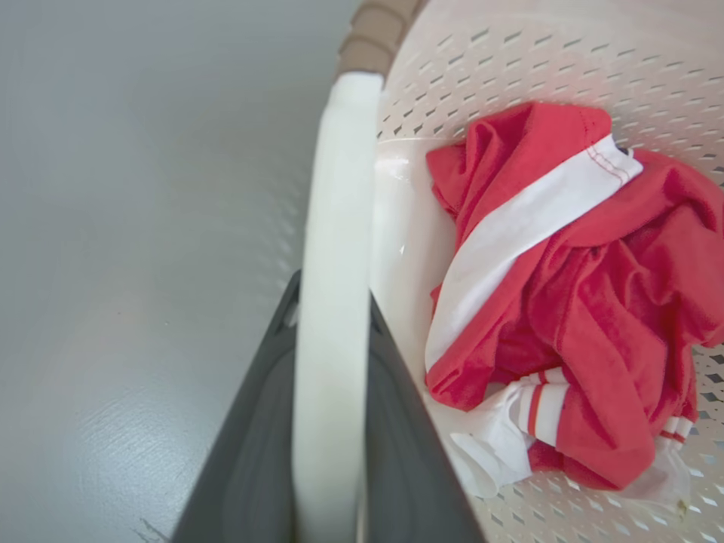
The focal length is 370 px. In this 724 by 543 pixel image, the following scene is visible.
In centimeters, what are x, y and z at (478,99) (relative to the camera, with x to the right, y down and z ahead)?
(5.1, -7.6, 16.6)

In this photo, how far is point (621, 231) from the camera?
0.175 metres

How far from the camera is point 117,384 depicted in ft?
0.551

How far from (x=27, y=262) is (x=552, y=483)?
274mm

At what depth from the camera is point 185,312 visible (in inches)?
6.99

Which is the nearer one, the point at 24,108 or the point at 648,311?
the point at 24,108

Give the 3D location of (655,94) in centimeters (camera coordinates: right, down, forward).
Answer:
(12.7, -7.7, 16.7)

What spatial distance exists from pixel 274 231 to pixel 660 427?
212mm

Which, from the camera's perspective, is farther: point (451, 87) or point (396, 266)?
point (396, 266)

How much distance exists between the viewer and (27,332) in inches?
5.94

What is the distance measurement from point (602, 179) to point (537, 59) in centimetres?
6.1

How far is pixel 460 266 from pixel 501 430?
0.078 metres

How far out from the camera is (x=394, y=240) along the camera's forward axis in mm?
194

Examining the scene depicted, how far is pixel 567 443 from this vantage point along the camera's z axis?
171 mm

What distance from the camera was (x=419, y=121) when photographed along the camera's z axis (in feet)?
0.567

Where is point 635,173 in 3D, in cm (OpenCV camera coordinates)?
(12.3, -4.5, 17.7)

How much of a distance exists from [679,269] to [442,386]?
114mm

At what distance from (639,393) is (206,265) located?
20.8cm

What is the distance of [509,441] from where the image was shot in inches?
7.10

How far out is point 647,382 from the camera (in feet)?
0.569
